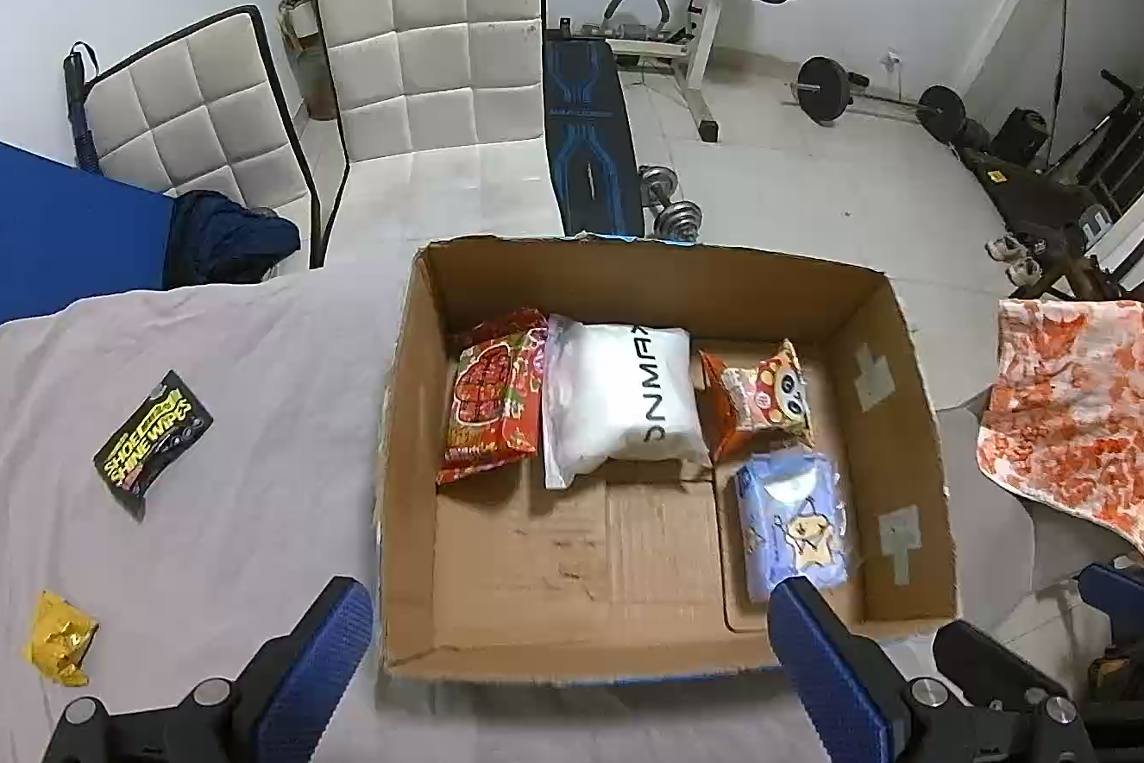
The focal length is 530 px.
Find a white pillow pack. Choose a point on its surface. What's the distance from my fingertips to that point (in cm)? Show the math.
Where the fingertips would meet: pixel (565, 567), depth ≈ 13.1 cm
White pillow pack: pixel (625, 398), depth ≈ 32.8 cm
Ahead = object depth - fingertip depth = 32.8 - 13.1 = 19.7 cm
Right of the fingertips ≈ 3.7 cm
Down from the fingertips ≈ -5.4 cm
Total distance = sqrt(ahead^2 + right^2 + down^2) = sqrt(19.7^2 + 3.7^2 + (-5.4)^2) = 20.8 cm
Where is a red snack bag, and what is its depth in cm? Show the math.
Location: (491, 398)
Opposite edges: (486, 470), (510, 314)
Span in the image = sqrt((510 - 486)^2 + (470 - 314)^2) = 158 px
Physical span ≈ 10.6 cm
Distance = focal length * physical span / span in the image = 530 * 10.6 / 158 = 35.6 cm
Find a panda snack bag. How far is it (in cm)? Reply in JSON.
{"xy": [758, 398], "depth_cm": 34.2}
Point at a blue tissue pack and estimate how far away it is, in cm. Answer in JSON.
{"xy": [793, 527], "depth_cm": 33.2}
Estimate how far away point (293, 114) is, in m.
1.429
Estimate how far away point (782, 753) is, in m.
0.302
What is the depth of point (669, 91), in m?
1.675
